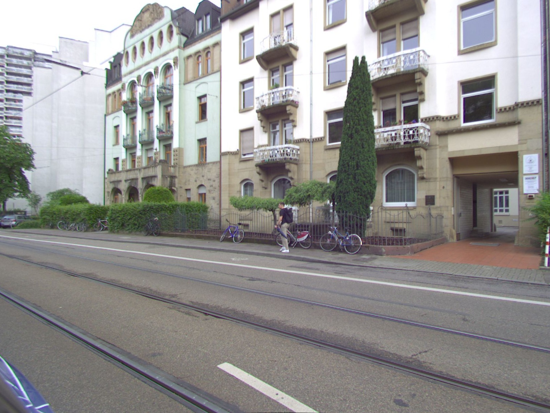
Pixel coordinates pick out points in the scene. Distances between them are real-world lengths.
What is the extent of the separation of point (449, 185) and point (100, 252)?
15.3 meters

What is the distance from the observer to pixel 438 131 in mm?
15741

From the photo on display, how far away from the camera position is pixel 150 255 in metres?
12.7

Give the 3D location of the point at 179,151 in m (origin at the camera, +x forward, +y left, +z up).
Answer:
(29.34, 8.09, 4.51)

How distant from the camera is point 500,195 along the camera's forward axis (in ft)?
117

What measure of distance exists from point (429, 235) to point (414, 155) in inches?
150

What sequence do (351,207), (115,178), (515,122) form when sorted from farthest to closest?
(115,178)
(515,122)
(351,207)

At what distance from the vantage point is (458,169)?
52.9 feet

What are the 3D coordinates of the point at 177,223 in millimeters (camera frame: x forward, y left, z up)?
(23184, 6506, -1079)

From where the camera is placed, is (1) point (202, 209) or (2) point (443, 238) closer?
(2) point (443, 238)

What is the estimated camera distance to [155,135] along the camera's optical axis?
31.6m

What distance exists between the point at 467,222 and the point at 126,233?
829 inches

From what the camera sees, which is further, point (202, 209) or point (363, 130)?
point (202, 209)

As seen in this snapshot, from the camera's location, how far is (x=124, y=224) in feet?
77.9

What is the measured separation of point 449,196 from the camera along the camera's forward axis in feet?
51.4

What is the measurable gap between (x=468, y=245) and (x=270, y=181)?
1243cm

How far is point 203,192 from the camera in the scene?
1103 inches

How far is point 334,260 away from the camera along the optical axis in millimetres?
11155

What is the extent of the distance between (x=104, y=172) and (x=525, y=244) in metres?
39.3

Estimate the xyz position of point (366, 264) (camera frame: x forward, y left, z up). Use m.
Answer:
(10.29, -2.77, -1.70)

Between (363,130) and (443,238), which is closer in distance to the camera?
(363,130)

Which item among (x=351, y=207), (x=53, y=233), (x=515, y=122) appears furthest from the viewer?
(x=53, y=233)

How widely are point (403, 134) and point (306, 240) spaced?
23.1 ft
